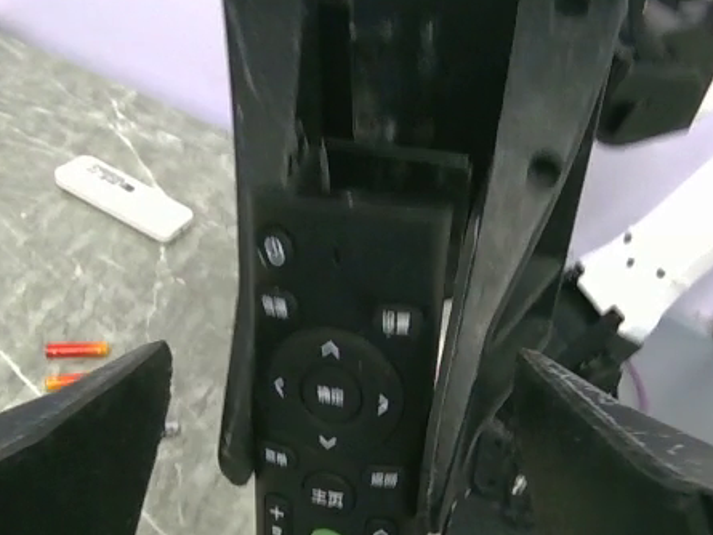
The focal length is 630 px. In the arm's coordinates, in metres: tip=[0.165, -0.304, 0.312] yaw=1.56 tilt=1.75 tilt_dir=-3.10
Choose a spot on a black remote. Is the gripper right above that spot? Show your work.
Black remote: at (348, 268)
Going straight down, the gripper lands at: (341, 362)
Offset right in the picture ≈ -0.008 m
Offset up in the picture ≈ -0.008 m, after correcting for the viewing angle (in raw pixels, the point is above the landing spot)
Picture right, in the arm's axes = (cos(yaw), sin(yaw)) = (cos(1.56), sin(1.56)) = (0.011, 1.000)
Picture up, in the arm's axes = (-sin(yaw), cos(yaw)) = (-1.000, 0.011)
Move = offset right × picture right + offset up × picture up = -0.008 × (0.011, 1.000) + (-0.008) × (-1.000, 0.011) = (0.008, -0.008) m
Goal = tip + move = (0.165, -0.304) + (0.008, -0.008) = (0.173, -0.312) m
Distance to move = √(0.008² + (-0.008)²) = 0.011 m
Lined up (within 0.02 m)? 0.011 < 0.02, so yes
